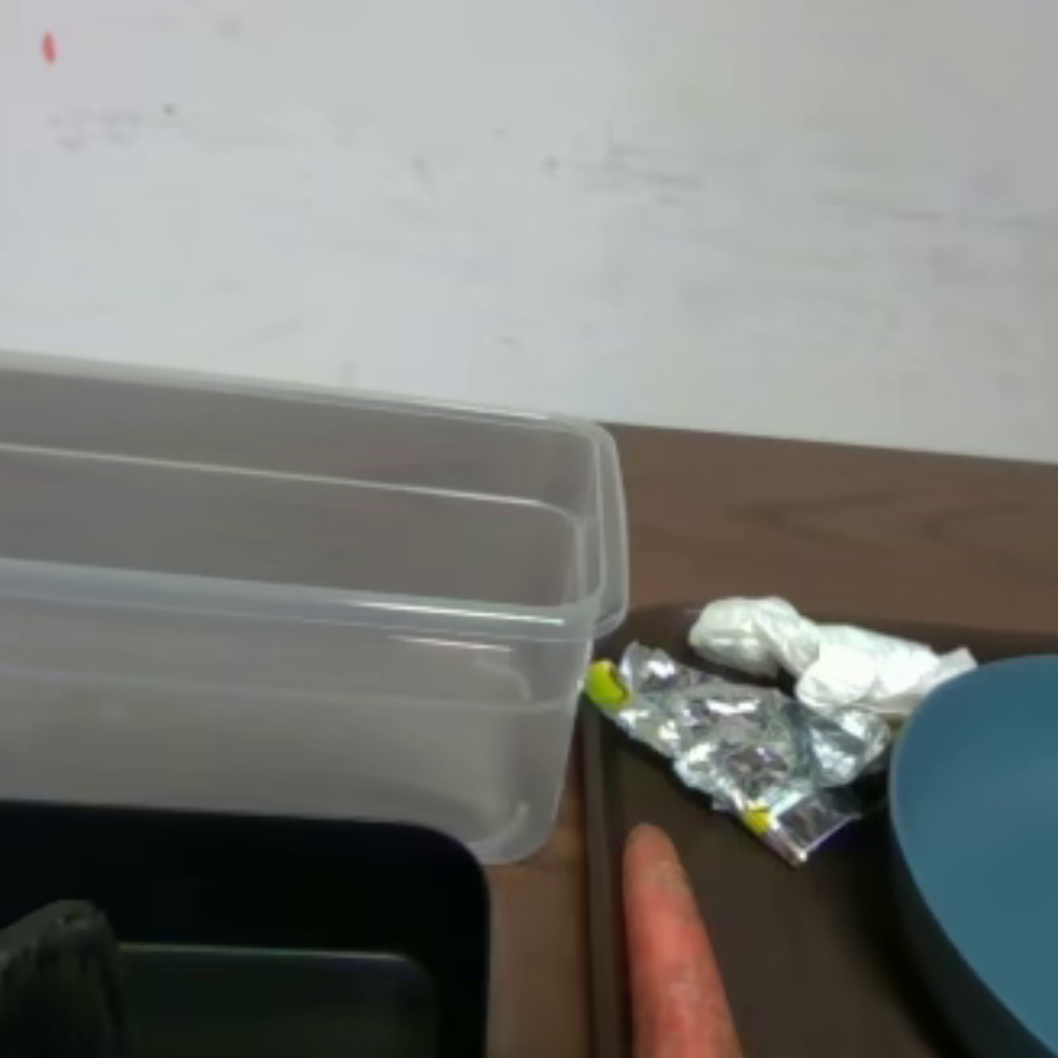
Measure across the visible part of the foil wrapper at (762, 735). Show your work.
Physical span ≈ 9.5 cm
Edges: (642, 645), (858, 807)
Span in the image = sqrt((858 - 642)^2 + (807 - 645)^2) = 270 px
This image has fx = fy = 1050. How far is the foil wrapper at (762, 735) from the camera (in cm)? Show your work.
Depth = focal length * physical span / span in the image = 1050 * 9.5 / 270 = 36.9 cm
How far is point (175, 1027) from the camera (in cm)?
25.4
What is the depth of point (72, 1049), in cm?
8.8
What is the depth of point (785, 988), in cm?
29.0
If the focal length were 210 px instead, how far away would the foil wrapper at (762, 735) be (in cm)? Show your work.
Depth = focal length * physical span / span in the image = 210 * 9.5 / 270 = 7.4 cm
